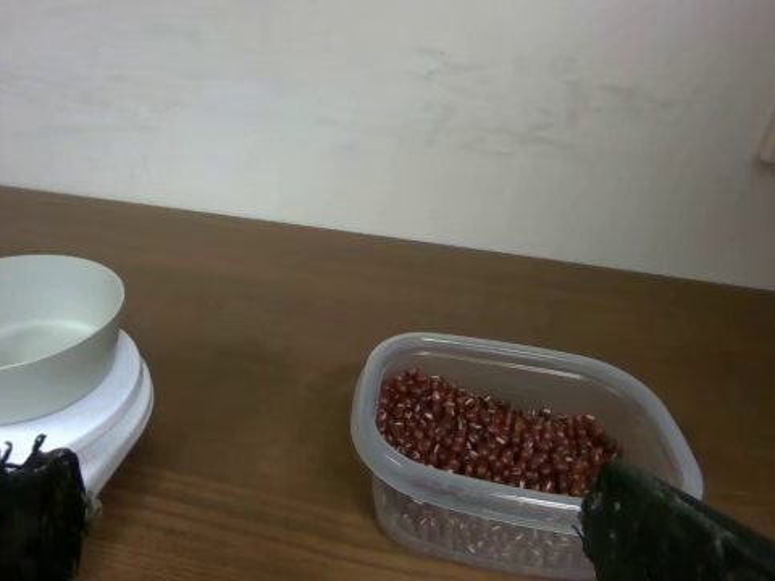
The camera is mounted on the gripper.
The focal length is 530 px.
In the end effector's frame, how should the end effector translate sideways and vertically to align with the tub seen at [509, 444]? Move the gripper 8.8 cm right and 12.0 cm down.
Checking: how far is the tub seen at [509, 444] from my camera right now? It's roughly 27.9 cm from the lens.
